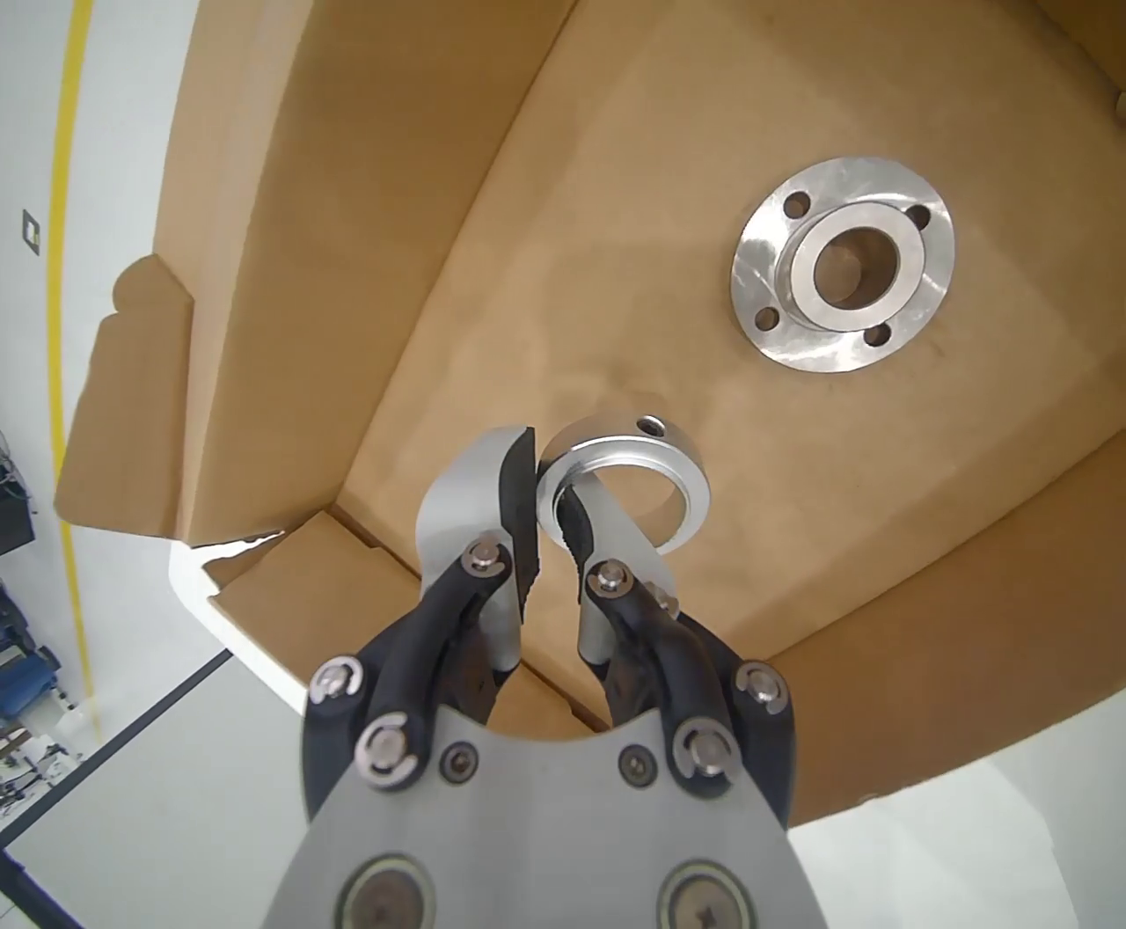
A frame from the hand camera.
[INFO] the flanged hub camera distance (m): 0.12
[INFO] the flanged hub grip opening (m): 0.06
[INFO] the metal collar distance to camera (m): 0.10
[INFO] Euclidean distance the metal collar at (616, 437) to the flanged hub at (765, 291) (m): 0.07
